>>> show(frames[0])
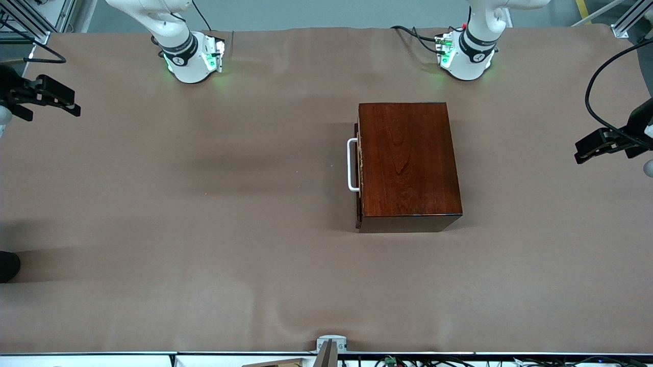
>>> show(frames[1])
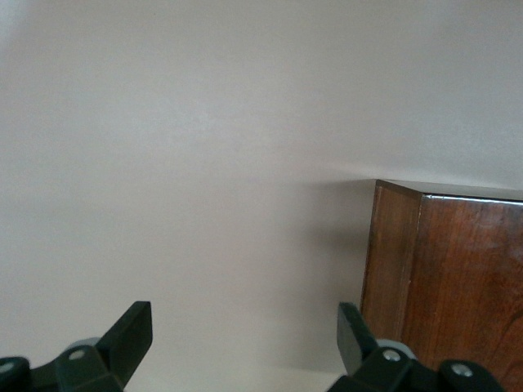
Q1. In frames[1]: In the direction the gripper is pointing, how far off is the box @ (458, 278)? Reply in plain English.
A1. The forward offset of the box @ (458, 278) from the gripper's fingertips along the gripper's axis is 0.224 metres.

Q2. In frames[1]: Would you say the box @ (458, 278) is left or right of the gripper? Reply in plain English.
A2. In the photo, the box @ (458, 278) is found to the right of the gripper.

